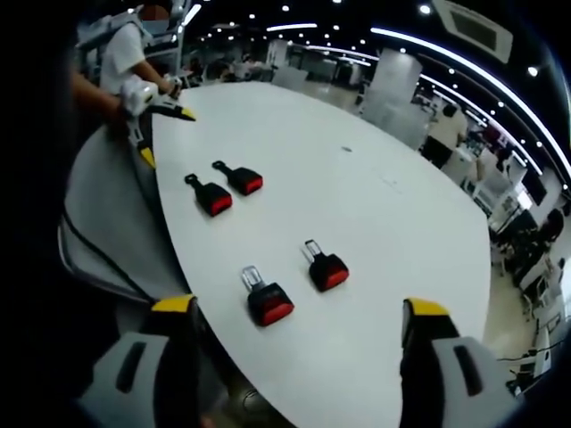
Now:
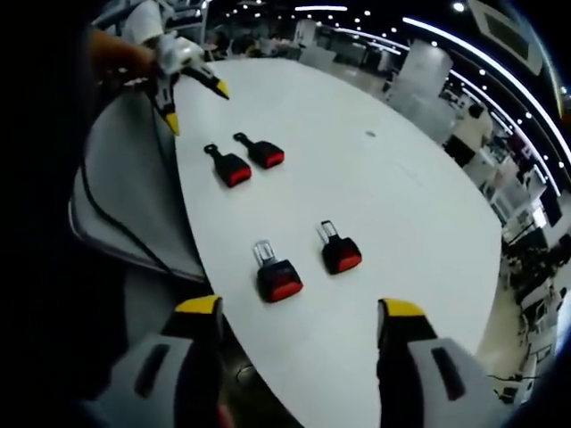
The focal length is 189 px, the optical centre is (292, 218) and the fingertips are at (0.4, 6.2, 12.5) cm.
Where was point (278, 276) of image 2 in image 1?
[268, 299]
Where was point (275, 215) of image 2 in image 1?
[258, 240]
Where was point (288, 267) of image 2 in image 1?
[277, 290]
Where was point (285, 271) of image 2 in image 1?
[275, 294]
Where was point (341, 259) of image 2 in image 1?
[328, 276]
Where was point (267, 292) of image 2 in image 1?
[259, 316]
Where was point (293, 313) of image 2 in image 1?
[287, 334]
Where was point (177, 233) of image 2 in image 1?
[164, 264]
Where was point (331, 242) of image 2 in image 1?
[316, 260]
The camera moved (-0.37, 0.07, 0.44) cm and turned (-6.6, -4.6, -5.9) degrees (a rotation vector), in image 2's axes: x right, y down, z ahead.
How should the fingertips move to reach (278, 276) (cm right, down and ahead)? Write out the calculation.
Same point in image 1: (268, 299)
Lens distortion: small
Without the rotation = (268, 299) rotated by (6.6, 4.6, 5.9) degrees = (277, 272)
Shift in y = 272 − 276 = -4 px, too small to triangulate
Depth by eye ≈ 22.2 cm
Right of the camera ≈ -1.6 cm
Down from the camera ≈ 7.1 cm
From the fingertips = (right, down, depth) − fingertips = (-1.6, 7.1, 22.2) − (0.4, 6.2, 12.5) = (-2.0, 0.9, 9.7) cm
Between the fingers? no
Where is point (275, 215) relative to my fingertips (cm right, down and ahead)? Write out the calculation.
Same point in image 1: (258, 240)
Lens distortion: small
Without the rotation = (258, 240) rotated by (6.6, 4.6, 5.9) degrees = (273, 215)
Shift in x = 273 − 275 = -2 px, too small to triangulate
Depth by eye ≈ 31.0 cm
Right of the camera = (x − centre x) × depth / focal length = (275 − 292) × 31.0 / 189 = -2.8 cm
Down from the camera = (y − centre y) × depth / focal length = (215 − 218) × 31.0 / 189 = -0.5 cm
From the fingertips = (right, down, depth) − fingertips = (-2.8, -0.5, 31.0) − (0.4, 6.2, 12.5) = (-3.2, -6.7, 18.5) cm
Between the fingers? no
